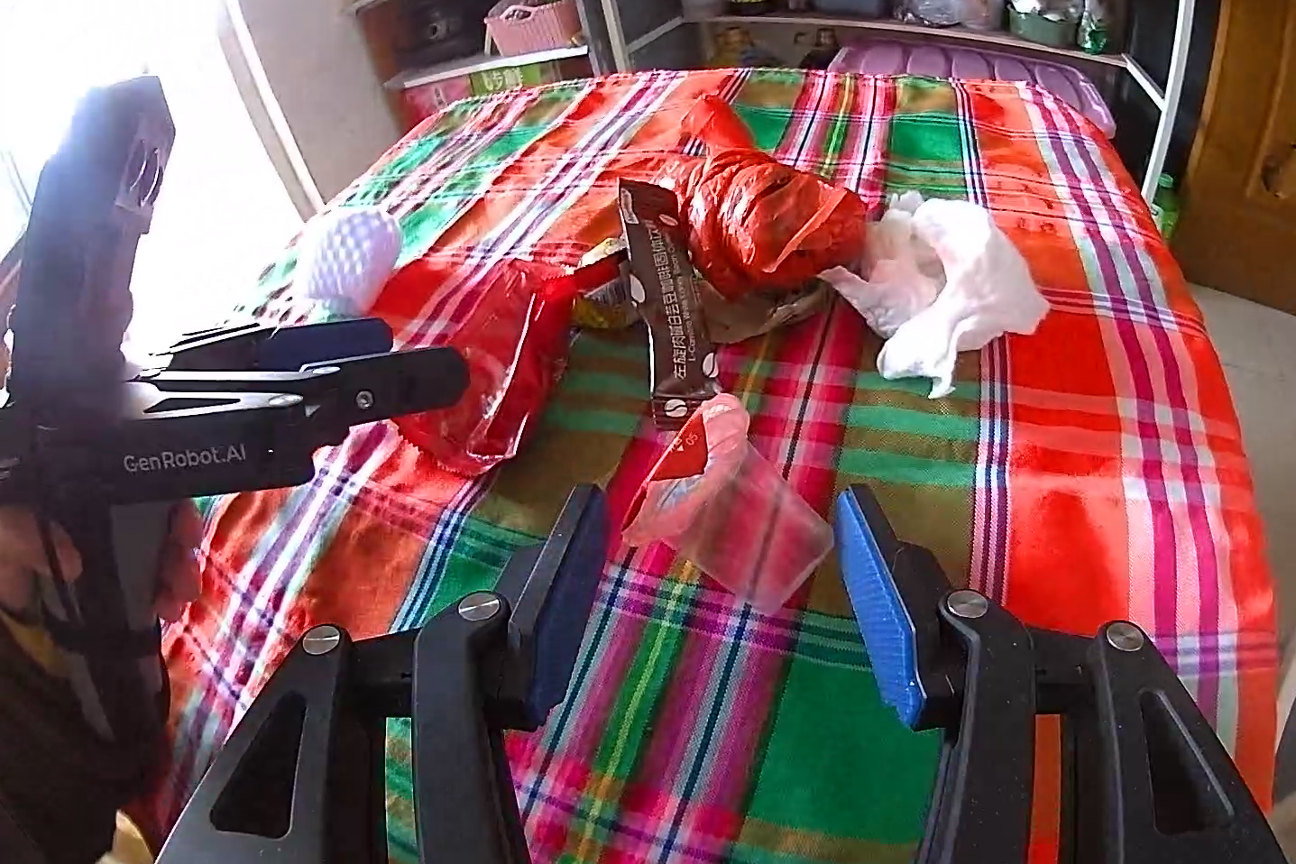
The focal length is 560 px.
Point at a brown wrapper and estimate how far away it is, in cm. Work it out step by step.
Location: (664, 294)
Edges: (636, 306), (696, 295)
Span in pixels = sqrt((696 - 636)^2 + (306 - 295)^2) = 61 px
Real span ≈ 2.1 cm
Distance from the camera = focal length * real span / span in pixels = 560 * 2.1 / 61 = 19.3 cm
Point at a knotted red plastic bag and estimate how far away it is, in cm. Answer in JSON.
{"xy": [764, 225], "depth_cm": 17.1}
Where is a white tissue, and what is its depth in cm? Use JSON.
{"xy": [944, 281], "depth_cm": 15.9}
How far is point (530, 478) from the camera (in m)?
0.172
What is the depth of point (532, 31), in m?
0.923
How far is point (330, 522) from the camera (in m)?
0.165
